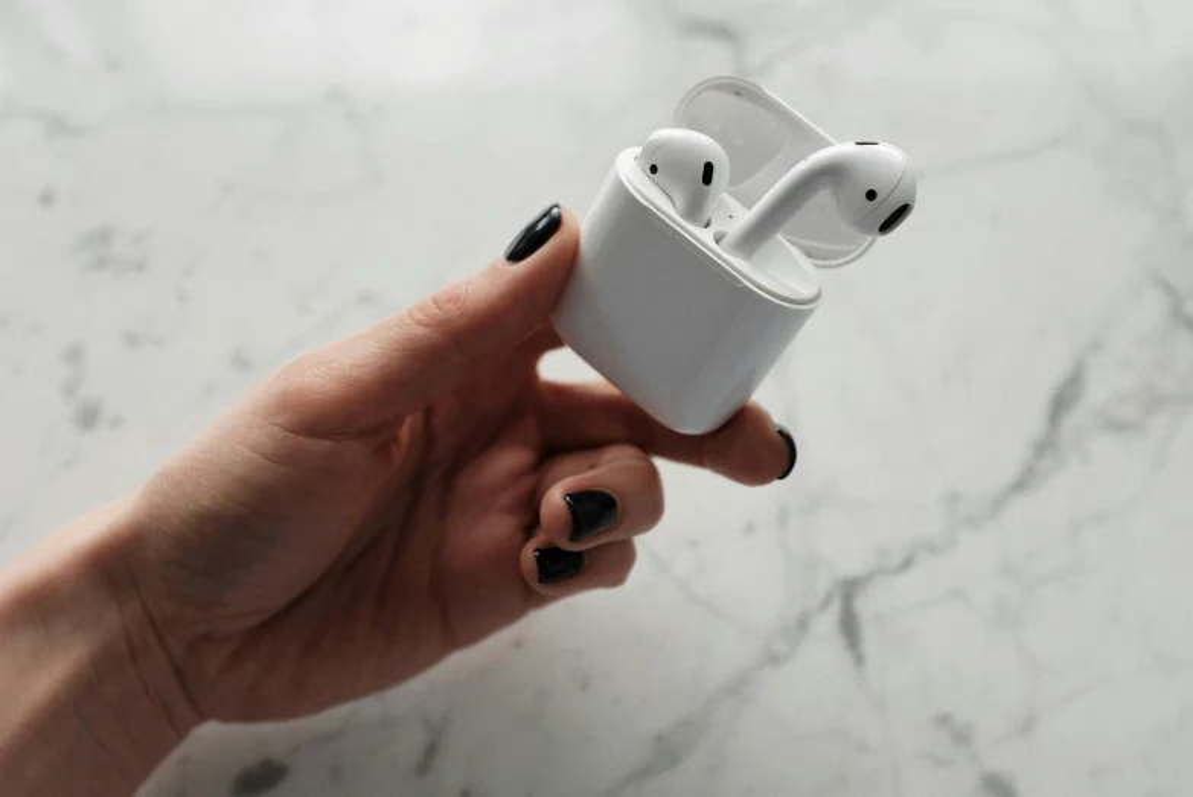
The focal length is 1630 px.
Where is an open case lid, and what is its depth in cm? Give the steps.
Position in the image: (768, 157)
Opposite edges: (706, 81), (850, 259)
Size in the image = √((850 - 706)² + (259 - 81)²) = 229 px
Physical size ≈ 4.2 cm
Depth = focal length × physical size / size in the image = 1630 × 4.2 / 229 = 29.9 cm
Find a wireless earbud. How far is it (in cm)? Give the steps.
Position in the image: (850, 185)
Opposite edges: (721, 240), (910, 169)
Size in the image = √((910 - 721)² + (240 - 169)²) = 202 px
Physical size ≈ 3.3 cm
Depth = focal length × physical size / size in the image = 1630 × 3.3 / 202 = 26.6 cm
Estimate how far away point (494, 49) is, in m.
0.382
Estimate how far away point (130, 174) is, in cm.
36.2
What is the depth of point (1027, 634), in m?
0.347
